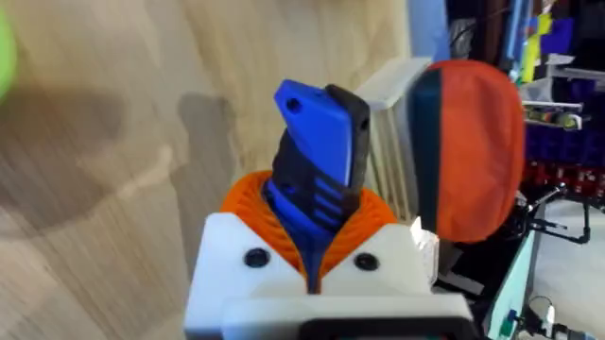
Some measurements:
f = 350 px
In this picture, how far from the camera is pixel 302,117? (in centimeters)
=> About 16 cm
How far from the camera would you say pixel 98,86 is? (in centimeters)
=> About 19 cm
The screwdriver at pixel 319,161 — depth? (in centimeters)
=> About 17 cm
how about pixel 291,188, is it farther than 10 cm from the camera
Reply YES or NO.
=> YES
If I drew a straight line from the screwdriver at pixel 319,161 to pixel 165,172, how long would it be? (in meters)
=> About 0.12 m
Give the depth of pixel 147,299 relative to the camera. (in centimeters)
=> About 24 cm
